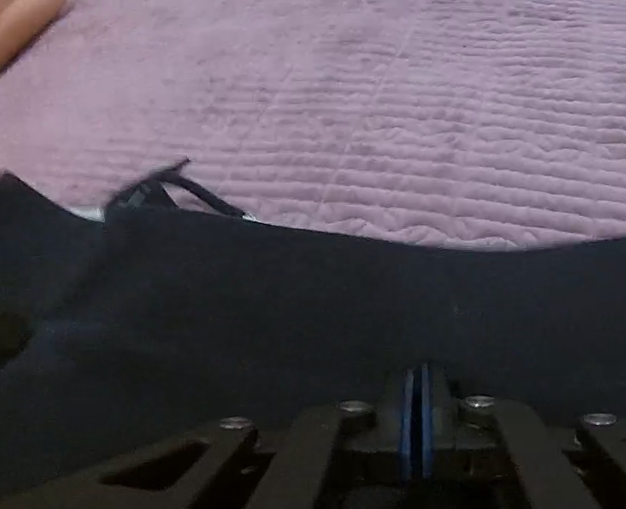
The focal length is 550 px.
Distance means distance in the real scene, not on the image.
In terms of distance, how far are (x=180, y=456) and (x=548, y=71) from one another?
0.319 metres

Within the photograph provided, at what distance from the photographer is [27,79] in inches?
19.13

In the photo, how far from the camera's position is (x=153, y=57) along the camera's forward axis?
1.426 ft

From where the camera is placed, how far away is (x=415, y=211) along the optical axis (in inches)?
10.36

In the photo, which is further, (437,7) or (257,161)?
(437,7)

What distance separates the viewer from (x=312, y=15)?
0.416 m

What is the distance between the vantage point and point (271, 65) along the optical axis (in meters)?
0.377

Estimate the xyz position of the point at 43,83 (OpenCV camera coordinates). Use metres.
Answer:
(-0.269, -0.159, 0.468)

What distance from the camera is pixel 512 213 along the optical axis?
0.247 metres

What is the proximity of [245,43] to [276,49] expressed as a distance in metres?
0.032

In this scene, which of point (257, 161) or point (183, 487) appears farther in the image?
point (257, 161)

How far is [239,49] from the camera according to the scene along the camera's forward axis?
15.88 inches

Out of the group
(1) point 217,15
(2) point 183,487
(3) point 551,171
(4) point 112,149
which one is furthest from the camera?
(1) point 217,15

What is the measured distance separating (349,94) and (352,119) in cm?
2.7

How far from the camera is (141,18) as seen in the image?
1.628 feet

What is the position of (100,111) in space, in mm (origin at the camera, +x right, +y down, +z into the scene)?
(-171, -109, 399)

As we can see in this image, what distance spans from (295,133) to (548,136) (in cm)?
14.6

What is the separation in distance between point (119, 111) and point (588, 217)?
13.12 inches

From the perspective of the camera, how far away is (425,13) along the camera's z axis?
38.2 centimetres

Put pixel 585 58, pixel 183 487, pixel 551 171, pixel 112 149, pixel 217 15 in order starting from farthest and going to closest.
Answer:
pixel 217 15, pixel 112 149, pixel 585 58, pixel 551 171, pixel 183 487

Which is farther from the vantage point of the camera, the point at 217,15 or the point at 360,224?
the point at 217,15

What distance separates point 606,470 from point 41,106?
0.498 m

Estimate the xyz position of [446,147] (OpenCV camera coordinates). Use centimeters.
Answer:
(7.1, -5.8, 28.6)
